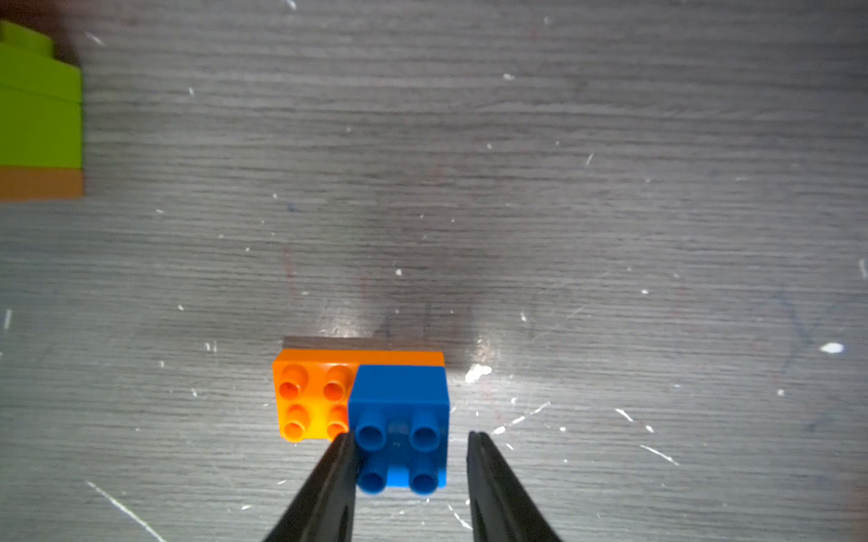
Prompt: What is the lateral distance, with direction, from the gripper tips to the orange-and-blue bricks at <361, 403> in cm?
Response: 1.8 cm left.

Prompt: Which vertical way does the arm shift, in its camera's picture, to aim straight at the orange-and-blue bricks at <361, 403>?
Response: Up.

Prompt: how far left or right do the fingers have to go to be in line with the blue brick at <399, 389>
In cm, please.
Response: 0.8 cm left.

Prompt: The blue brick at <399, 389> is how far from the camera in cm?
Response: 9.2 cm.

Prompt: What's the depth to the orange-and-blue bricks at <361, 403> in cm?
Response: 8.7 cm.

